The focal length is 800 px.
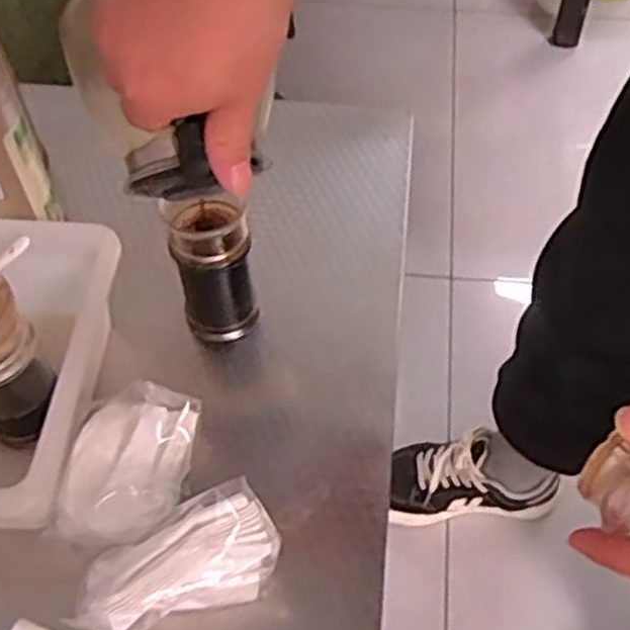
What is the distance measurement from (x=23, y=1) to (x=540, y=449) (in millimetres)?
867

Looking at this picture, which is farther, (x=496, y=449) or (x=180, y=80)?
(x=496, y=449)

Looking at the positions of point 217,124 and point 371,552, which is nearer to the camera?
point 217,124

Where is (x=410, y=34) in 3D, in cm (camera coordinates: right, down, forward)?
(21.5, -63.2, 177.1)

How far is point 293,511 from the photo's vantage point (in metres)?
0.54

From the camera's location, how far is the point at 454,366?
4.163 feet

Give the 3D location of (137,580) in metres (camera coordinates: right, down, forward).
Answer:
(-0.095, 0.142, 0.438)

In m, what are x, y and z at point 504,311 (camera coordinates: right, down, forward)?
(0.311, -0.005, 1.306)

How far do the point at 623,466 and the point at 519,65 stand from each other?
149.5 cm

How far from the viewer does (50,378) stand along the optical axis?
1.807ft

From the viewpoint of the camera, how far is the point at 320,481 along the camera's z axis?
0.55m

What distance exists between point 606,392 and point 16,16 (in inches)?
33.82

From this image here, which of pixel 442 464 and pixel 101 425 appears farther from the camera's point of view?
pixel 442 464

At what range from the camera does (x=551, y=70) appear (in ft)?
5.47

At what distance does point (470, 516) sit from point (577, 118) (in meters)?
0.87

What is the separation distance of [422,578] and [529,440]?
259 millimetres

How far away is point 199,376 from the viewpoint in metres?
0.70

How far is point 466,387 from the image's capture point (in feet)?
4.13

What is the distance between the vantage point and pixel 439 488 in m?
1.02

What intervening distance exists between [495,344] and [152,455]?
2.812 ft

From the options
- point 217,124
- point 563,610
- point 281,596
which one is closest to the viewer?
point 217,124

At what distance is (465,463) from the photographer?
3.296ft

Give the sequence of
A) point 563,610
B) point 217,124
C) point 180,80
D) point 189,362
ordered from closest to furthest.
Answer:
1. point 180,80
2. point 217,124
3. point 189,362
4. point 563,610
